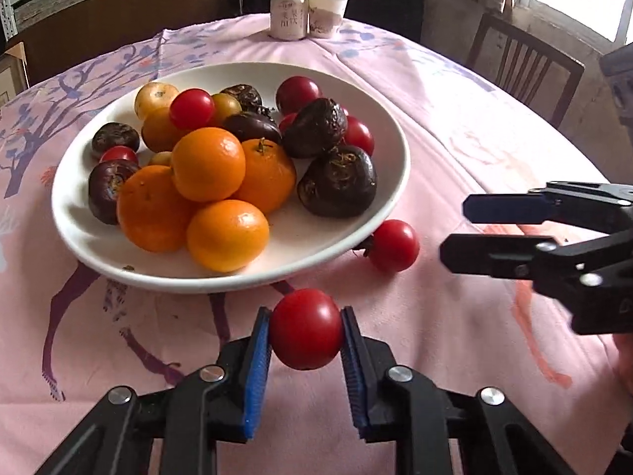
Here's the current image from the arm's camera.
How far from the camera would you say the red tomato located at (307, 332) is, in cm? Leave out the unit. 10.5
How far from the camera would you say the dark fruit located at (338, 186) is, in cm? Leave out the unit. 16.5
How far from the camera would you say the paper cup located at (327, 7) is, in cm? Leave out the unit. 40.6
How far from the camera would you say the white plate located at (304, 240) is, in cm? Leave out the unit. 17.0
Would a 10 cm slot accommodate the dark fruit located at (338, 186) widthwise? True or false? true
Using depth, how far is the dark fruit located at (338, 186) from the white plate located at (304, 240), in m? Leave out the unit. 0.035
